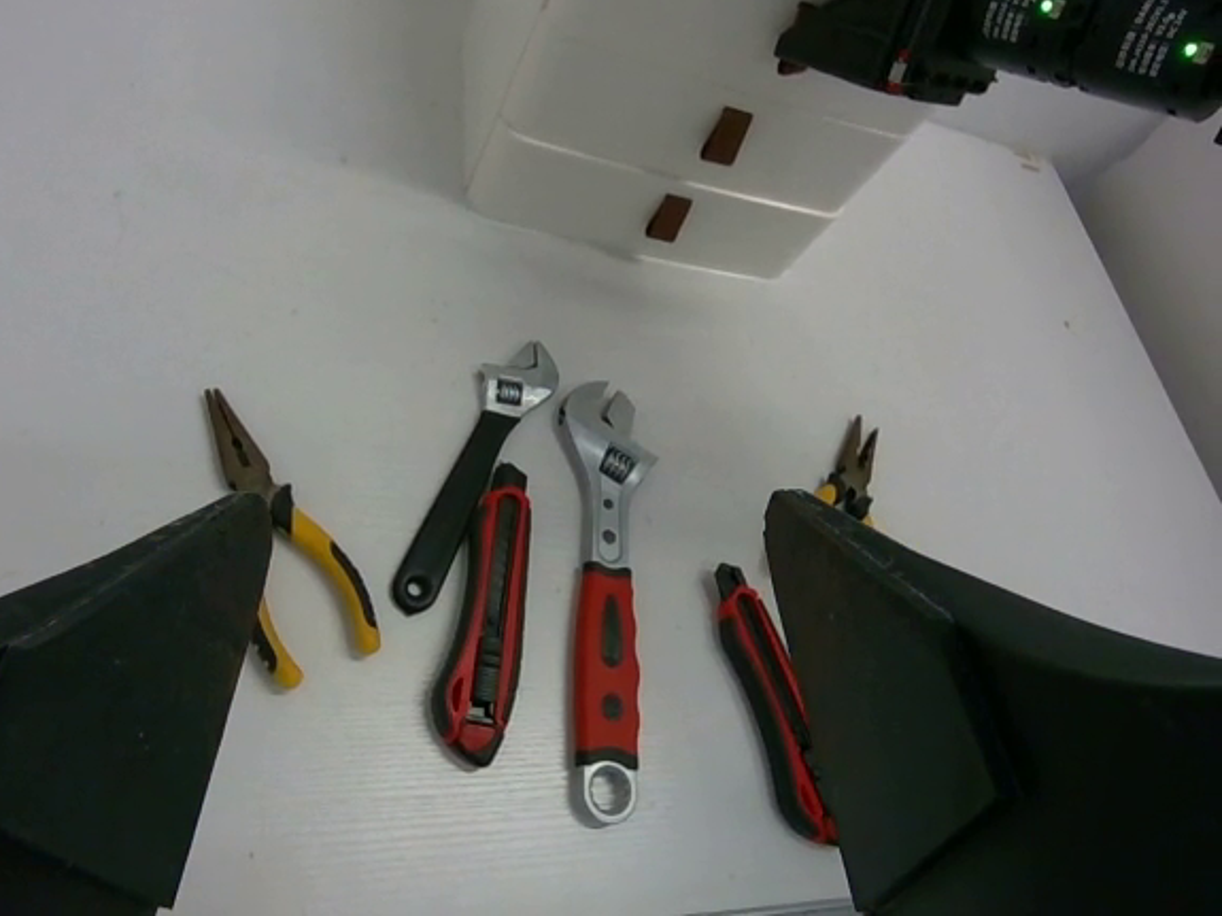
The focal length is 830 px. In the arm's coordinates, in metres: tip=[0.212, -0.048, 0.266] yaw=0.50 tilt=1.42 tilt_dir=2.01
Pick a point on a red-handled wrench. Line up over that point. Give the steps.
Red-handled wrench: pixel (596, 421)
Spot straight below the gripper: (323, 742)
Offset right in the picture ≈ 0.137 m
Offset up in the picture ≈ 0.191 m
Picture right, in the arm's axes = (cos(yaw), sin(yaw)) = (cos(0.50), sin(0.50)) = (0.878, 0.479)
Picture up, in the arm's axes = (-sin(yaw), cos(yaw)) = (-0.479, 0.878)
Move = offset right × picture right + offset up × picture up = 0.137 × (0.878, 0.479) + 0.191 × (-0.479, 0.878) = (0.029, 0.233) m
New position = tip + move = (0.212, -0.048) + (0.029, 0.233) = (0.241, 0.185) m
Distance to move = √(0.029² + 0.233²) = 0.235 m
Lined up before the move (within 0.02 m)? 0.235 ≥ 0.02, so no
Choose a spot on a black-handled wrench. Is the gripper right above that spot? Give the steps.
Black-handled wrench: pixel (525, 383)
Spot straight below the gripper: (323, 742)
Offset right in the picture ≈ 0.093 m
Offset up in the picture ≈ 0.210 m
Picture right, in the arm's axes = (cos(yaw), sin(yaw)) = (cos(0.50), sin(0.50)) = (0.878, 0.479)
Picture up, in the arm's axes = (-sin(yaw), cos(yaw)) = (-0.479, 0.878)
Move = offset right × picture right + offset up × picture up = 0.093 × (0.878, 0.479) + 0.210 × (-0.479, 0.878) = (-0.019, 0.229) m
New position = tip + move = (0.212, -0.048) + (-0.019, 0.229) = (0.193, 0.181) m
Distance to move = √((-0.019)² + 0.229²) = 0.230 m
Lined up (within 0.02 m)? 0.230 ≥ 0.02, so no
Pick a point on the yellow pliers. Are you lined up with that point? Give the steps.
Yellow pliers: pixel (241, 460)
Spot straight below the gripper: (323, 742)
Offset right in the picture ≈ -0.059 m
Offset up in the picture ≈ 0.131 m
Picture right, in the arm's axes = (cos(yaw), sin(yaw)) = (cos(0.50), sin(0.50)) = (0.878, 0.479)
Picture up, in the arm's axes = (-sin(yaw), cos(yaw)) = (-0.479, 0.878)
Move = offset right × picture right + offset up × picture up = -0.059 × (0.878, 0.479) + 0.131 × (-0.479, 0.878) = (-0.115, 0.087) m
New position = tip + move = (0.212, -0.048) + (-0.115, 0.087) = (0.097, 0.039) m
Distance to move = √((-0.115)² + 0.087²) = 0.144 m
Lined up (within 0.02 m)? 0.144 ≥ 0.02, so no
